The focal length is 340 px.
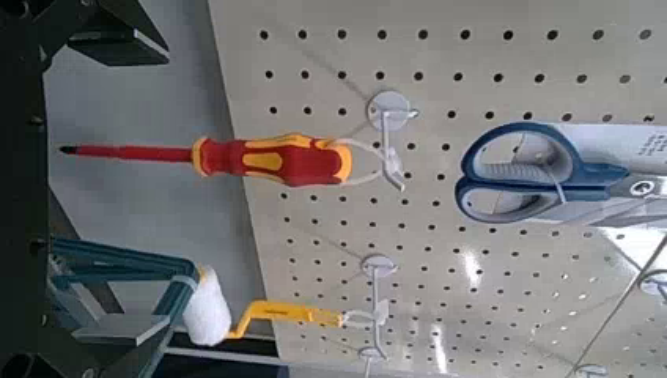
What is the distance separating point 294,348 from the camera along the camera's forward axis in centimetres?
48.3

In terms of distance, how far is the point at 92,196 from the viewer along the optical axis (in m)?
0.405

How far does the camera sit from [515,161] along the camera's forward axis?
20.1 centimetres

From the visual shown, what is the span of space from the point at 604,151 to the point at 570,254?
0.188 metres

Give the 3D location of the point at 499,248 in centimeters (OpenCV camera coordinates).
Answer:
(16.4, 5.5, 34.0)

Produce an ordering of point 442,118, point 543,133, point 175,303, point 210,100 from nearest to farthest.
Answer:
1. point 543,133
2. point 175,303
3. point 442,118
4. point 210,100

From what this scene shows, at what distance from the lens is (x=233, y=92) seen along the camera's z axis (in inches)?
11.01

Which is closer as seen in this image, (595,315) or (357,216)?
(357,216)

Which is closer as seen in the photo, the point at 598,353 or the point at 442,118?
the point at 442,118

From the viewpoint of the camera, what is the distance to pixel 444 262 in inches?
14.11

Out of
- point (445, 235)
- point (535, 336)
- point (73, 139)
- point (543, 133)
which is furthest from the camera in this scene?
point (535, 336)

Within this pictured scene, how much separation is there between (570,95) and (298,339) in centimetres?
41.7

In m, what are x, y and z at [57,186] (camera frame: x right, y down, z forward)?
(-0.333, -0.008, 0.405)

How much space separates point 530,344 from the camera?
0.422 metres

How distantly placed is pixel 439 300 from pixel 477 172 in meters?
0.242

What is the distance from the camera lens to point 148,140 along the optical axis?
35.0 cm

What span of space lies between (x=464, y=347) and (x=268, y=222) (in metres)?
0.304

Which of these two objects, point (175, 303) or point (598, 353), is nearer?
point (175, 303)

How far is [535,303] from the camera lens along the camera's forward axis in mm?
379

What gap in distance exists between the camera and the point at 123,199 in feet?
1.315

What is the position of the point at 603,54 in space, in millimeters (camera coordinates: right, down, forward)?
(184, -96, 233)

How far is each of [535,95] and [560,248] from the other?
0.165 meters

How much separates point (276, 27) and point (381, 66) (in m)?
0.082
